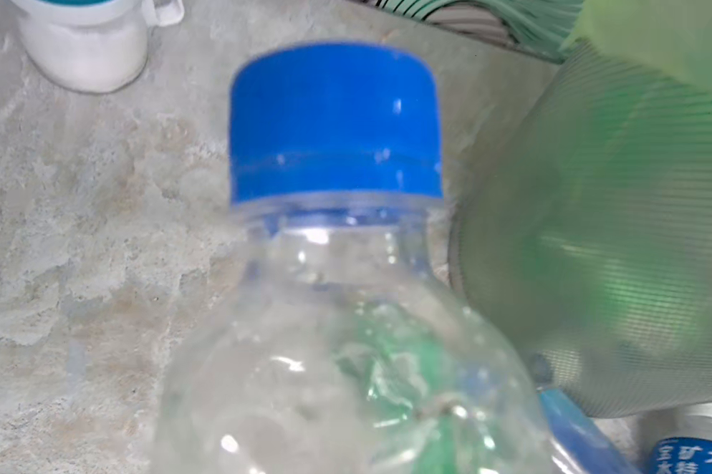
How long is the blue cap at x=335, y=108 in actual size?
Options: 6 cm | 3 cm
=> 3 cm
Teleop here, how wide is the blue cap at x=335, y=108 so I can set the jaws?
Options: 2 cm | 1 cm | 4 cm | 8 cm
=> 2 cm
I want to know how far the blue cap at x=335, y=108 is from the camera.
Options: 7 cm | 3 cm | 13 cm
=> 7 cm
